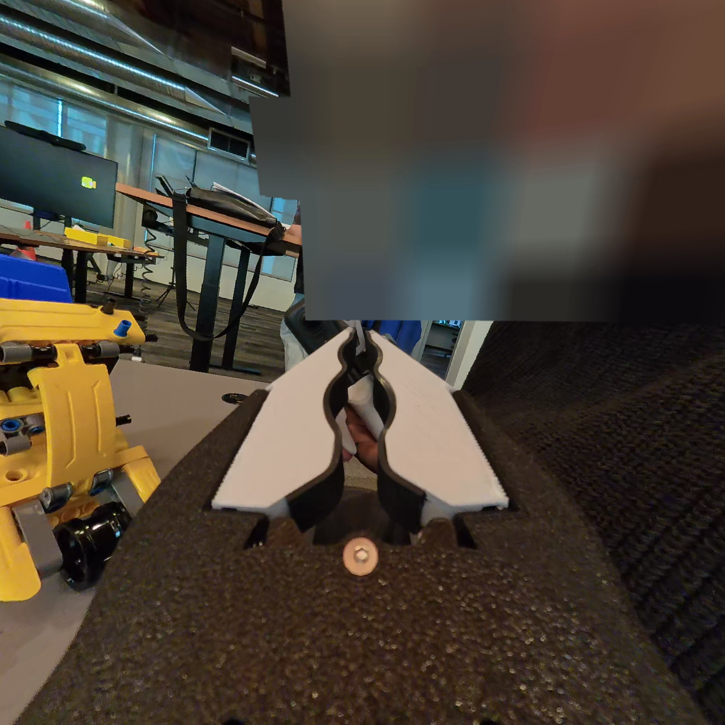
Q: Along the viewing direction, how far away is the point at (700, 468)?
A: about 12 cm
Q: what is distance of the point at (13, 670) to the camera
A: about 11 cm
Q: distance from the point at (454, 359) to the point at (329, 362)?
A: about 310 cm
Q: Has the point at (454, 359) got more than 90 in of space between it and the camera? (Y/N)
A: Y
